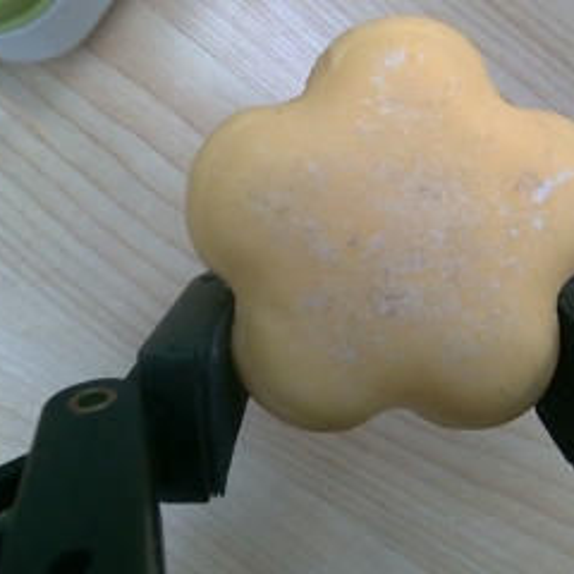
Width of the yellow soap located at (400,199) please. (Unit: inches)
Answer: 2.3 in
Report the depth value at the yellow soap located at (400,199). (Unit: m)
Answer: 0.069 m
